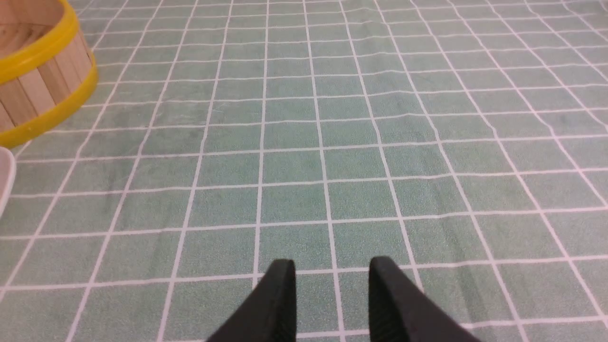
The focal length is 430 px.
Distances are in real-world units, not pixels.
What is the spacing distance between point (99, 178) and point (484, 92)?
34.4 cm

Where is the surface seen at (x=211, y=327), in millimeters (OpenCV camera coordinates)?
(-55, 80, 235)

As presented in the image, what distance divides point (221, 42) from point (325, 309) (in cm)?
36.0

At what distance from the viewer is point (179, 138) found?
1.188 feet

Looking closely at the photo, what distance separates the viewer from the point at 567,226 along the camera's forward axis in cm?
28.6

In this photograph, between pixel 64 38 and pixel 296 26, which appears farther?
pixel 296 26

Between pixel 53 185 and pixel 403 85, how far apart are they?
1.026 ft

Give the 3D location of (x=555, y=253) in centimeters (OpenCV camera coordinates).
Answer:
(15.1, 4.7, 26.9)

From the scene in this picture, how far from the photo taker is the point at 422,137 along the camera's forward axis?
0.36 meters

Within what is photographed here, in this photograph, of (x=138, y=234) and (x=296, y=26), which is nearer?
(x=138, y=234)

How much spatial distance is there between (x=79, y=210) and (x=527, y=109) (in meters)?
0.38

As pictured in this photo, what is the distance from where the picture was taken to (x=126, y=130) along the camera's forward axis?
37.0cm

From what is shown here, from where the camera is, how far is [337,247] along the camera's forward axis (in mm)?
275

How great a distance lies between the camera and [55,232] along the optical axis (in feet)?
0.94

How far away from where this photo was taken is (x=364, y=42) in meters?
0.49

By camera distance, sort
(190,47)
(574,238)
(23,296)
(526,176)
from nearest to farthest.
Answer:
1. (23,296)
2. (574,238)
3. (526,176)
4. (190,47)

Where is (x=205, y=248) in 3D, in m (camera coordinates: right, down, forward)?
(-0.068, 0.045, 0.275)

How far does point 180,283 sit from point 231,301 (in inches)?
1.34

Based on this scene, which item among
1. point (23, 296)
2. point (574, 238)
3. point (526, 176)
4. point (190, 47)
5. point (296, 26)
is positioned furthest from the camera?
point (296, 26)

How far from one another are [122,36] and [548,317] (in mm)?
508

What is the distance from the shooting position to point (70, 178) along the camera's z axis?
12.83 inches

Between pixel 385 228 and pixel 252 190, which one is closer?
pixel 385 228

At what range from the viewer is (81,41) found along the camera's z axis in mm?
408
